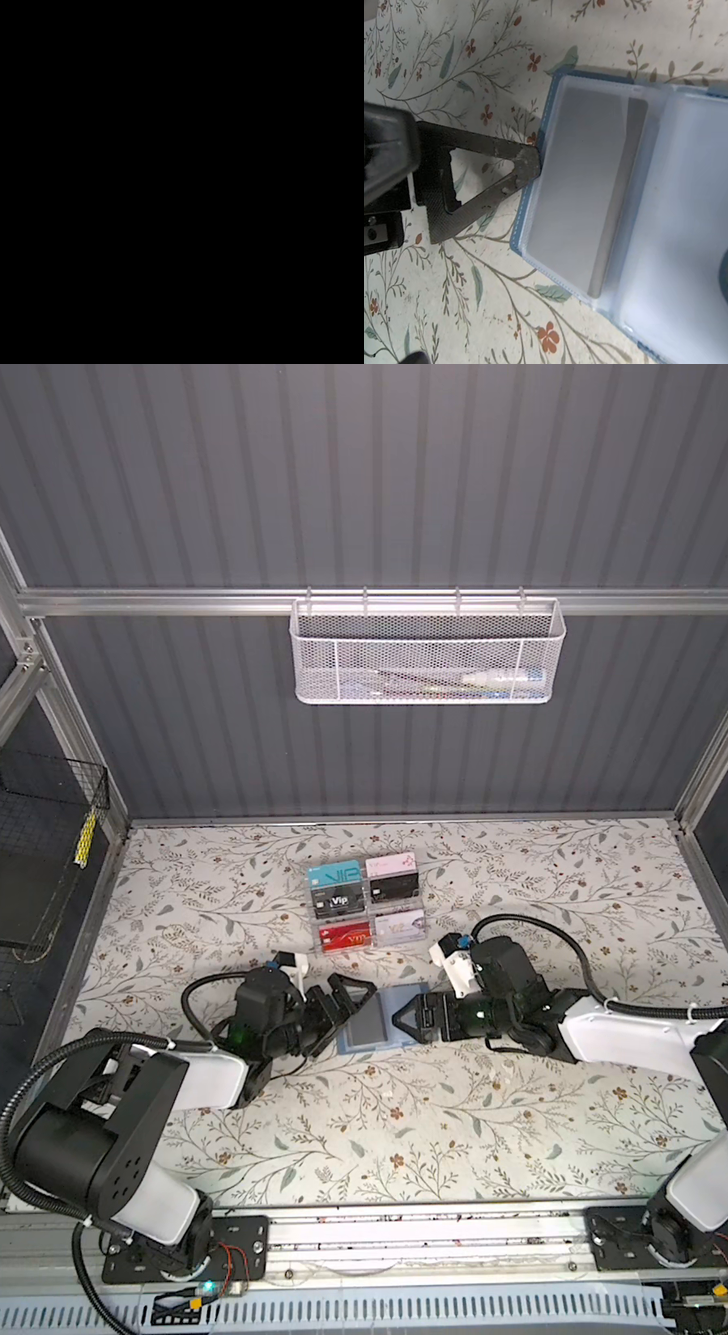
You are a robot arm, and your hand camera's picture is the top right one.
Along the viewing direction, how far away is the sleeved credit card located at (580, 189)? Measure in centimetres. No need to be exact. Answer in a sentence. The sleeved credit card located at (580, 189) appears at a camera distance of 17 centimetres.
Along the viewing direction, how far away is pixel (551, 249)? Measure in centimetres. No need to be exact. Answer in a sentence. Pixel (551, 249) appears at a camera distance of 18 centimetres.
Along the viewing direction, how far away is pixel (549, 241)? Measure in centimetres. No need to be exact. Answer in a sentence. Pixel (549, 241) appears at a camera distance of 19 centimetres.
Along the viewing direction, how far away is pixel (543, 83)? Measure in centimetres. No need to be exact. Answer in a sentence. Pixel (543, 83) appears at a camera distance of 22 centimetres.
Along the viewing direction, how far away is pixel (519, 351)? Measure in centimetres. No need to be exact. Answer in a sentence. Pixel (519, 351) appears at a camera distance of 21 centimetres.
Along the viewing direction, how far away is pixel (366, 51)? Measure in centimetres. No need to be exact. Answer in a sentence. Pixel (366, 51) appears at a camera distance of 48 centimetres.
